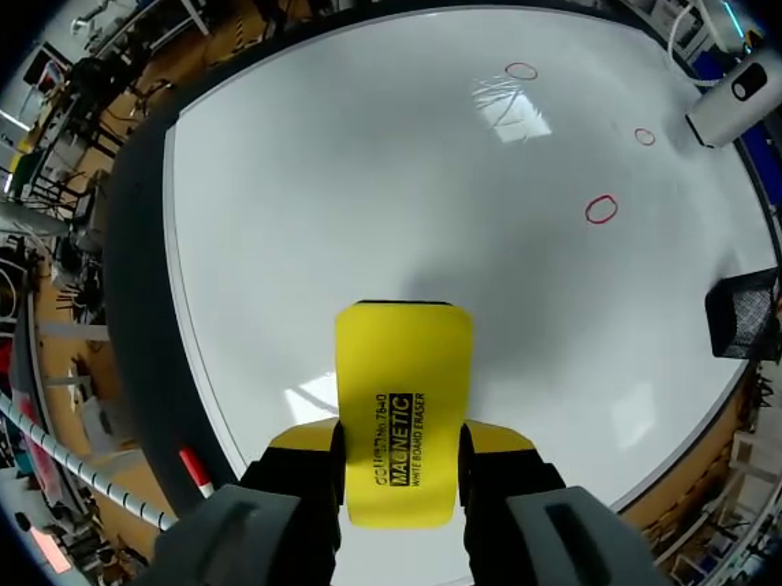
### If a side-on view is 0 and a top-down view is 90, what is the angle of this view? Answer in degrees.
82°.

